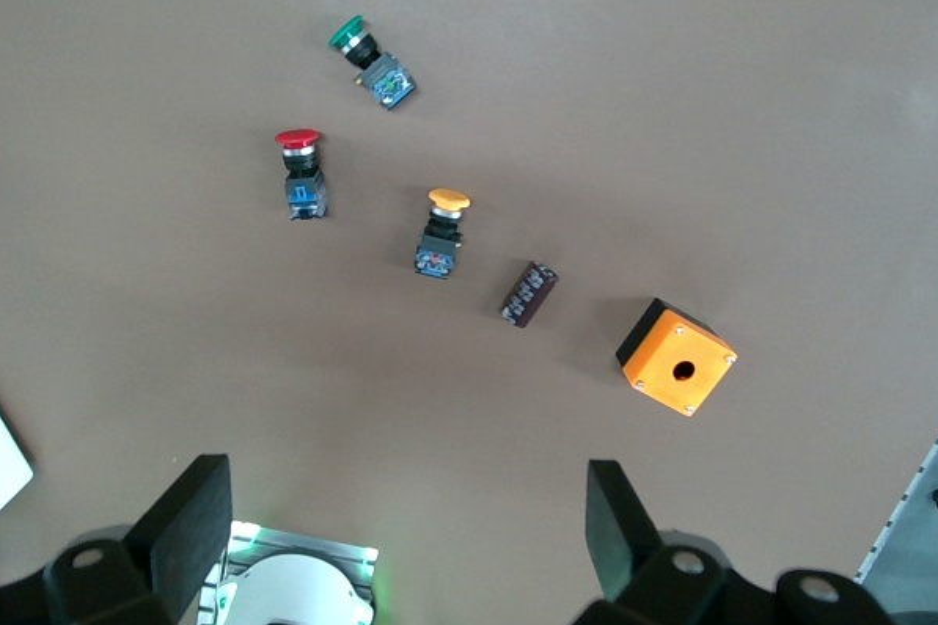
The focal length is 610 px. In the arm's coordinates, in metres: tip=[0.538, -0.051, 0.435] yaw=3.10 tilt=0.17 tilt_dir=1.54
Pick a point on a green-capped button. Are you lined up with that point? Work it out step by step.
Green-capped button: at (359, 46)
Spot straight below the gripper: (436, 191)
Offset right in the picture ≈ -0.063 m
Offset up in the picture ≈ 0.129 m
Picture right, in the arm's axes = (cos(yaw), sin(yaw)) = (cos(3.10), sin(3.10)) = (-0.999, 0.042)
Picture up, in the arm's axes = (-sin(yaw), cos(yaw)) = (-0.042, -0.999)
Move = offset right × picture right + offset up × picture up = -0.063 × (-0.999, 0.042) + 0.129 × (-0.042, -0.999) = (0.058, -0.132) m
New position = tip + move = (0.538, -0.051) + (0.058, -0.132) = (0.596, -0.183) m
Distance to move = √(0.058² + (-0.132)²) = 0.144 m
Lined up (within 0.02 m)? 0.144 ≥ 0.02, so no
